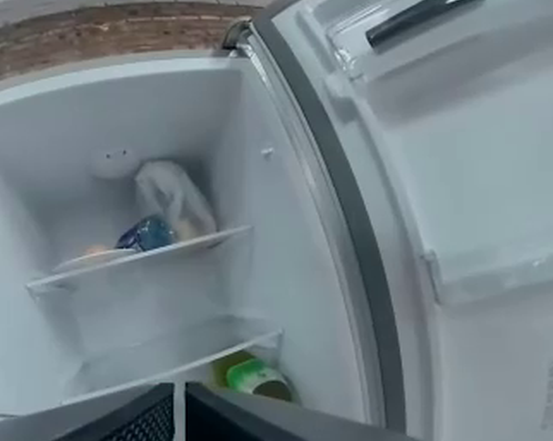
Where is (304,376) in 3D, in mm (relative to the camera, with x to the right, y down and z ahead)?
(65, 269, 427)

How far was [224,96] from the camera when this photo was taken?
42.0cm

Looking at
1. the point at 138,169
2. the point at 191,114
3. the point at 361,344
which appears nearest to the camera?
the point at 361,344

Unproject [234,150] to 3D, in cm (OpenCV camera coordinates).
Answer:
(-7.2, -12.9, 47.6)

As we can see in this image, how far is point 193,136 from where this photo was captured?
1.607 feet

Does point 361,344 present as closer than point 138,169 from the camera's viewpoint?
Yes

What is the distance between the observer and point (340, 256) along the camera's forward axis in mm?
330

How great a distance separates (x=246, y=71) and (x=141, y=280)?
53.0 cm

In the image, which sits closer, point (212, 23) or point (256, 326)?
point (256, 326)

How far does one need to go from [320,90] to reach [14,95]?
14.75 inches

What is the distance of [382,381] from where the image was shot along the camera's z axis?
29.4cm

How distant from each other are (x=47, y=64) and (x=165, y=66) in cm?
93.0

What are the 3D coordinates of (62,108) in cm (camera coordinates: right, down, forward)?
(-27.3, -17.0, 26.8)

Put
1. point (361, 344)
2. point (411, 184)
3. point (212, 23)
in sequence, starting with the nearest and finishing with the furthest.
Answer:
point (411, 184) < point (361, 344) < point (212, 23)

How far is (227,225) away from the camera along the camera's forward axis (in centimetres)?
56.0

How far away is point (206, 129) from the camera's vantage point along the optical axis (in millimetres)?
482

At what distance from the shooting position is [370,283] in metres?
0.302

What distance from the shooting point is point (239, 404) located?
76 millimetres

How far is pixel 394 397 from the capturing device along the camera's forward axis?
0.924 ft

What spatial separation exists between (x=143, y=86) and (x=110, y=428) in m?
0.398

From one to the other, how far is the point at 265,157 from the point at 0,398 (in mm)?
470

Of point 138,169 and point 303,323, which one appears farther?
point 138,169

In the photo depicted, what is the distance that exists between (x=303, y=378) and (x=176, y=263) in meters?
0.426
